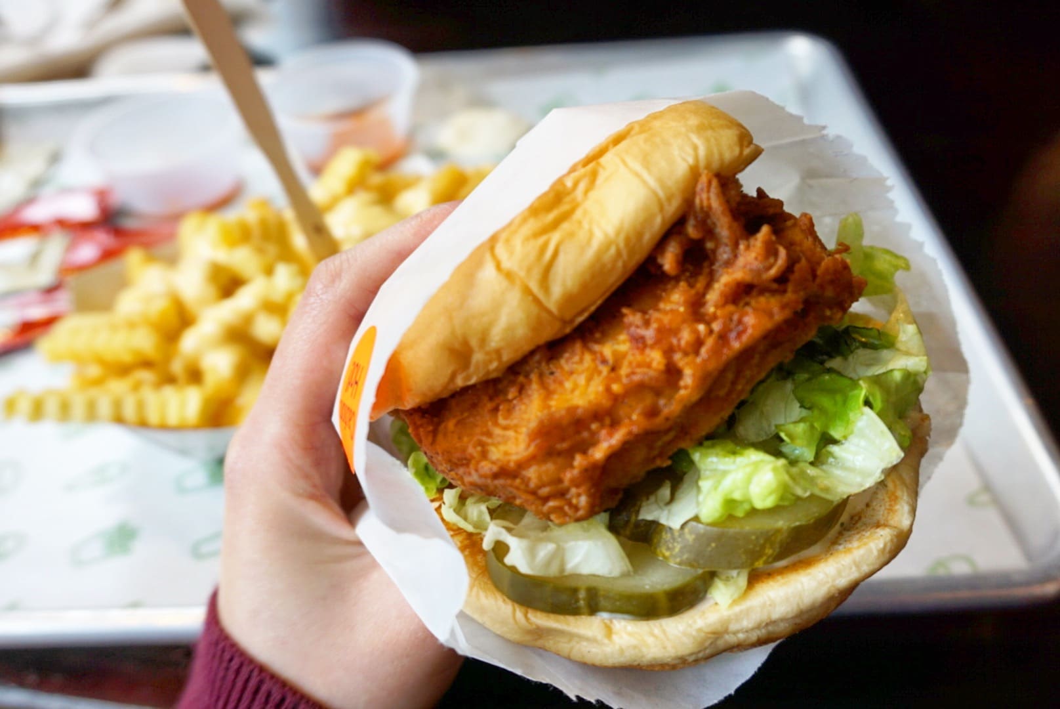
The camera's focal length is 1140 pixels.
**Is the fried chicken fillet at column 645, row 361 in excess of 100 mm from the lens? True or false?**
true

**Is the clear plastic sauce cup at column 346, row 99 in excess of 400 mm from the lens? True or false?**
true

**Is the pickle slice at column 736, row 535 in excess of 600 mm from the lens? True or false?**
false

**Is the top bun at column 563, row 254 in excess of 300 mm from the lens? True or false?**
false

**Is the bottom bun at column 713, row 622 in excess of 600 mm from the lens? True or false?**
false

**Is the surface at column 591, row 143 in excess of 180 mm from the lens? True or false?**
true

